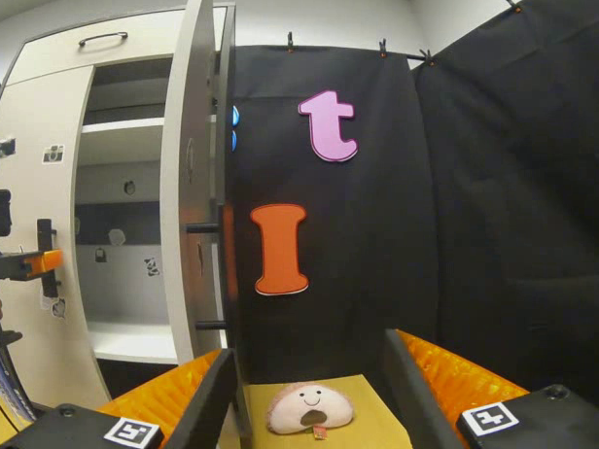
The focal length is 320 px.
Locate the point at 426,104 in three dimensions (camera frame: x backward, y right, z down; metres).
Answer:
(-1.065, 0.497, -0.529)

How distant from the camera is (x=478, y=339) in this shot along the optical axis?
79.1cm

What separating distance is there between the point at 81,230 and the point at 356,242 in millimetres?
788

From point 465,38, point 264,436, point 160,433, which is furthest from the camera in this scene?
point 465,38

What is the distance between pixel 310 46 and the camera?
997mm

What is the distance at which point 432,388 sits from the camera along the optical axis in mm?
94

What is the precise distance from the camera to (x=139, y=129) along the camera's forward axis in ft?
1.532

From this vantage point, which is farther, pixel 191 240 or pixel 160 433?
pixel 191 240

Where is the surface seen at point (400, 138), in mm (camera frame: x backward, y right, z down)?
(-1005, 350, -337)

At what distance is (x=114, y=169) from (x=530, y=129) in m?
1.160

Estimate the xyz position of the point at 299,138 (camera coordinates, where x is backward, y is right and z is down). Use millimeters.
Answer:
(-936, 2, -303)

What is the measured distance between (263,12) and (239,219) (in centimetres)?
164.1

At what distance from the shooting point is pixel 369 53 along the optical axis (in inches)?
41.02

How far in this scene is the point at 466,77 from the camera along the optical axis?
0.904 m

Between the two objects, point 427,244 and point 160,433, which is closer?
point 160,433

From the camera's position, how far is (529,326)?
25.46 inches

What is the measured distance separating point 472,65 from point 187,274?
117.8 cm

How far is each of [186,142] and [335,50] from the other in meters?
1.043

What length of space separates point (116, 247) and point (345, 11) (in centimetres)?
212.5

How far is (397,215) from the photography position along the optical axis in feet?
3.173

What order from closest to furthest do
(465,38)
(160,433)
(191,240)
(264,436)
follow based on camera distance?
(160,433) < (191,240) < (264,436) < (465,38)

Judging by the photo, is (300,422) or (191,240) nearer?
(191,240)

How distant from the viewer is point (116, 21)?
1.428 feet
